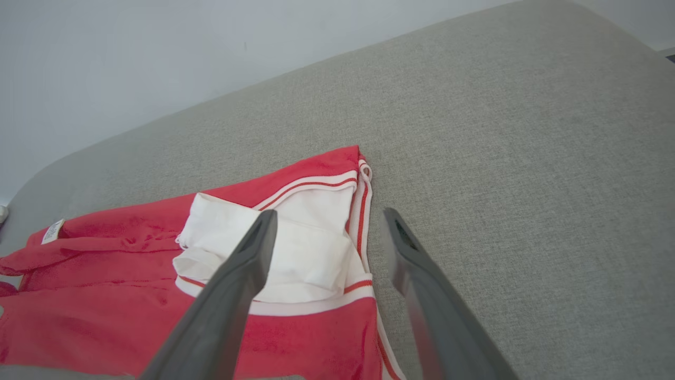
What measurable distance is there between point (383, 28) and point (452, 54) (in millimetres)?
267

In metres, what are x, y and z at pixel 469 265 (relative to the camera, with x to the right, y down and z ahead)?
(0.088, 0.037, 0.171)

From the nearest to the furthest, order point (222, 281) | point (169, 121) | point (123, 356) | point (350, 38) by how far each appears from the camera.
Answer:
point (222, 281)
point (123, 356)
point (169, 121)
point (350, 38)

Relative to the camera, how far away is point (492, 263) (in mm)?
168

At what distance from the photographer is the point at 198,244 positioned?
21.1 centimetres

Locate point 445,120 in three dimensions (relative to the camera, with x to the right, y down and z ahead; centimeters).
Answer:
(9.8, -8.1, 23.5)

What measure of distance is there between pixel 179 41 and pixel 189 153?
0.327m

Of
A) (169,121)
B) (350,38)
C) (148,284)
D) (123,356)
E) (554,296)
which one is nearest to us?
(554,296)

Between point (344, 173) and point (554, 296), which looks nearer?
point (554, 296)

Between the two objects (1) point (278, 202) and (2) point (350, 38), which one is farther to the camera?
(2) point (350, 38)

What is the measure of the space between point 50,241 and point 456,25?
56.8 cm

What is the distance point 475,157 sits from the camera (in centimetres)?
20.7

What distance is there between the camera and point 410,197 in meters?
0.204

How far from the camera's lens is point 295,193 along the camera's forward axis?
212mm

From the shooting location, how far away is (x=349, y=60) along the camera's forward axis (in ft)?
1.127

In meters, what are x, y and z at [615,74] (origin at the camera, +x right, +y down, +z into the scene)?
(0.252, -0.122, 0.219)

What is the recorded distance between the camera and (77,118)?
61.2 cm

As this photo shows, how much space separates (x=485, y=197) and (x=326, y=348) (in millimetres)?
153

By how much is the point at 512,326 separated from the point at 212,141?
0.351 metres

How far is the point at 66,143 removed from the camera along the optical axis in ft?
2.187

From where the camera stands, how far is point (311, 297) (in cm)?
17.5

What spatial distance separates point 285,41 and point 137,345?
535 millimetres

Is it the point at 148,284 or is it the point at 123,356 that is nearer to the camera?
the point at 123,356
